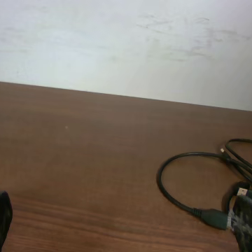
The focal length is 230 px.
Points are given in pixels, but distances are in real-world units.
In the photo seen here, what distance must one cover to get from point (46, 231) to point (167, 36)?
47.9cm

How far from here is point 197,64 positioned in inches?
22.42

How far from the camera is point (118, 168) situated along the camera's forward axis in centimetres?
37.0

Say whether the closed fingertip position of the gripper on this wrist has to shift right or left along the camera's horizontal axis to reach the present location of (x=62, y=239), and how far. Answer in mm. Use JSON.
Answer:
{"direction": "left", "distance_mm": 71}

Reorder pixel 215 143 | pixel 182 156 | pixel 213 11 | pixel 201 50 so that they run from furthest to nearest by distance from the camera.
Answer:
pixel 201 50 → pixel 213 11 → pixel 215 143 → pixel 182 156

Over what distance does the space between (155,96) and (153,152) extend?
243 mm

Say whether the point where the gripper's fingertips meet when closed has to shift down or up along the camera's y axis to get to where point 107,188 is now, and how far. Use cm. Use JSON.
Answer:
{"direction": "down", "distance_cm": 5.7}

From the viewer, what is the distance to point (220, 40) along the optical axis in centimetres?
53.7

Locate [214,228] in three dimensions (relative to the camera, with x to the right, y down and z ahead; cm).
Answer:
(11.2, 13.0, 28.7)

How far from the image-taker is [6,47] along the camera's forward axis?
1.940ft

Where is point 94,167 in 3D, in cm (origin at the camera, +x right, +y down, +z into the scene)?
(-5.2, 6.6, 36.9)

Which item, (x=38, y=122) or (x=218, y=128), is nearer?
(x=38, y=122)

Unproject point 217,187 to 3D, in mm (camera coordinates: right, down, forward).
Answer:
(142, 95, 354)

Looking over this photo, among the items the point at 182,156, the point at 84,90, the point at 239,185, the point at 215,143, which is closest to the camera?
the point at 239,185

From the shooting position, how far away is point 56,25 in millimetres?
553

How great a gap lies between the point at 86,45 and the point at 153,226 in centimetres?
45.7

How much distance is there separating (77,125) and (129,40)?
250mm

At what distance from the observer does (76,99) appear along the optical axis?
58.5 centimetres

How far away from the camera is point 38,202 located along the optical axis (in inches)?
11.74

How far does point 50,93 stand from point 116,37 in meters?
0.225

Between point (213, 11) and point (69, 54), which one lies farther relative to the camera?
point (69, 54)

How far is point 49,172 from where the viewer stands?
348mm

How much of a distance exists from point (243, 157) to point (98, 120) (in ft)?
0.988

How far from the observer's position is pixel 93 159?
38.4 centimetres

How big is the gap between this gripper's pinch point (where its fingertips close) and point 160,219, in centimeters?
22.0

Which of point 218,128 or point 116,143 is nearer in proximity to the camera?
point 116,143

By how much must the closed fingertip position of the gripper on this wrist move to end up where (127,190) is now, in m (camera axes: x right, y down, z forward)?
(0.003, 0.060, 0.236)
